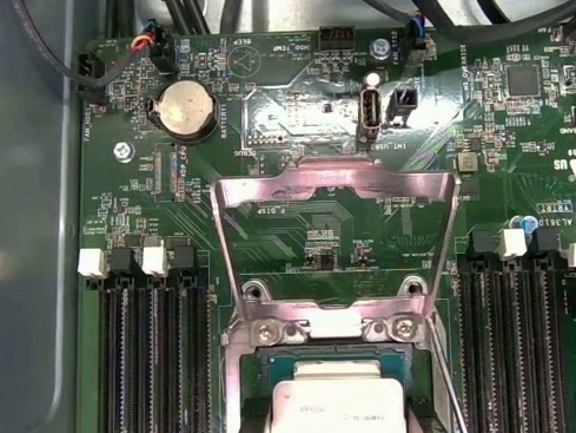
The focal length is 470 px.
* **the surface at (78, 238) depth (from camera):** 17.1 centimeters
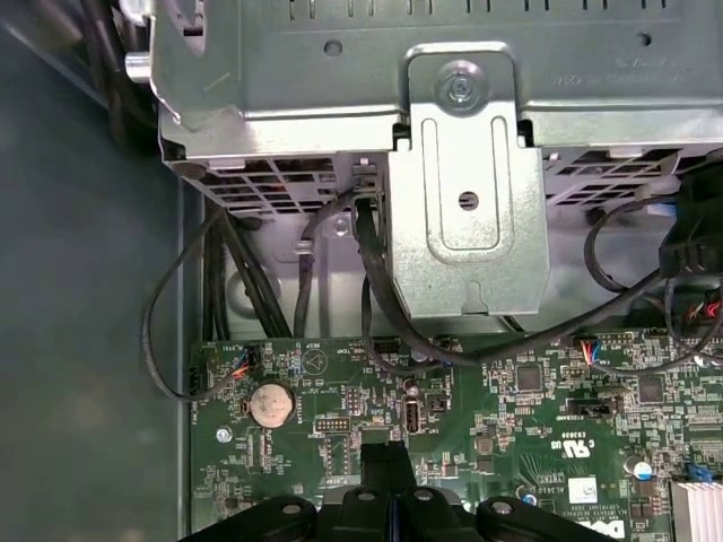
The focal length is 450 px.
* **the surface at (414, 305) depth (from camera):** 13.6 centimeters
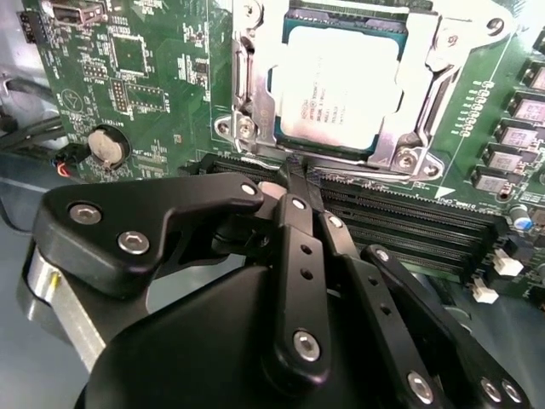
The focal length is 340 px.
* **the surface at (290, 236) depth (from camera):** 9.3 centimeters
